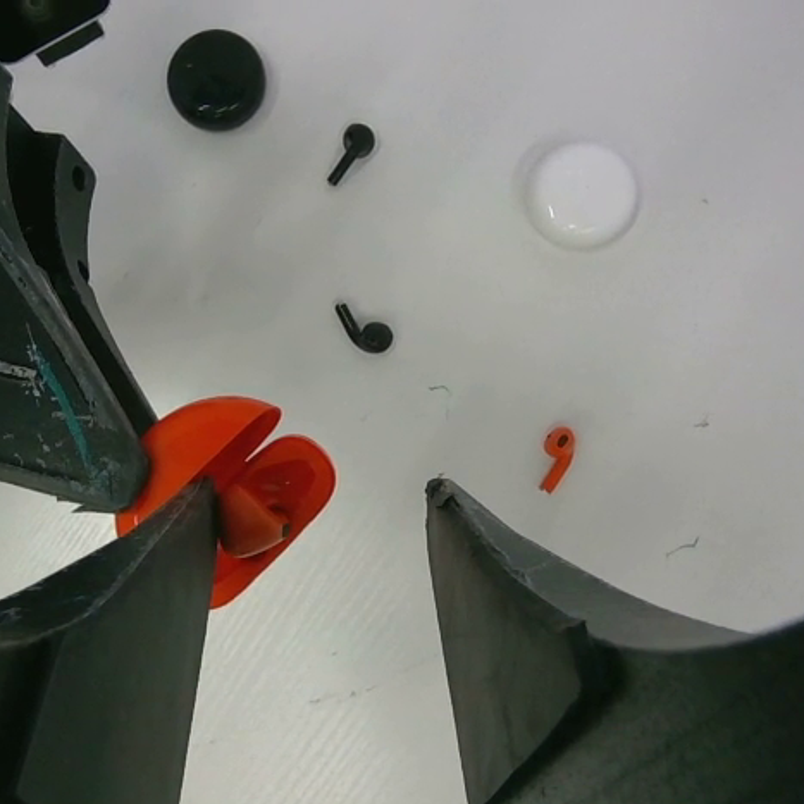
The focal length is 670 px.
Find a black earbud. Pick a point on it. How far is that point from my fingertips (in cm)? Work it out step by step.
Where the fingertips would meet: at (322, 491), depth ≈ 14.9 cm
Black earbud: at (374, 336), depth ≈ 32.3 cm
Ahead = object depth − fingertip depth = 32.3 − 14.9 = 17.4 cm
Right of the fingertips ≈ 2.3 cm
Down from the fingertips ≈ -5.5 cm
Total distance = √(ahead² + right² + down²) = √(17.4² + 2.3² + (-5.5)²) = 18.4 cm
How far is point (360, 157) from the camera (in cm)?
33.4
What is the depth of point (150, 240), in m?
0.342
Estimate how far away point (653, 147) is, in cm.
32.5
